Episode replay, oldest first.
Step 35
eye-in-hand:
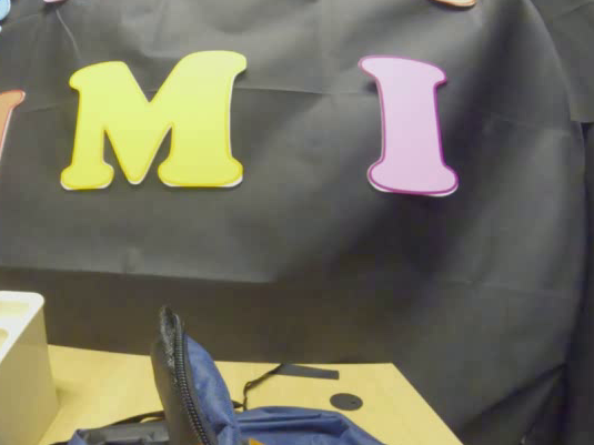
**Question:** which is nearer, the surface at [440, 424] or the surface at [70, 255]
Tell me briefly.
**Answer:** the surface at [440, 424]

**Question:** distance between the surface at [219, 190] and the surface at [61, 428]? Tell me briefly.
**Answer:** Just about 0.488 m.

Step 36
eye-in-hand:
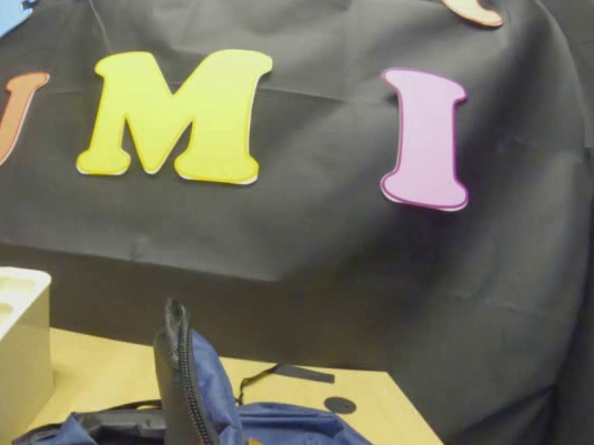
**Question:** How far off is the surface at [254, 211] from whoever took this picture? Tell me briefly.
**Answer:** Around 0.619 m.

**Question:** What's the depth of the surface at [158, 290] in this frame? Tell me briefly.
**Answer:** Around 0.605 m.

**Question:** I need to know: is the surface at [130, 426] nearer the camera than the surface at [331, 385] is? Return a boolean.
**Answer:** True

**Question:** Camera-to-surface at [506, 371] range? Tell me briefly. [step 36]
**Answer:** I'd estimate 0.617 m.

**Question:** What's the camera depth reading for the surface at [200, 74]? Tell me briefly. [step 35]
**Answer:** That's 0.623 m.

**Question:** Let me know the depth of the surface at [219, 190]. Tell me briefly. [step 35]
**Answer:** Roughly 0.610 m.

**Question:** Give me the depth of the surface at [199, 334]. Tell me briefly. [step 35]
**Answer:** About 0.611 m.

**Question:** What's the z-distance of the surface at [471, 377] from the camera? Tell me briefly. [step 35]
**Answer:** The surface at [471, 377] sits about 0.626 m away.

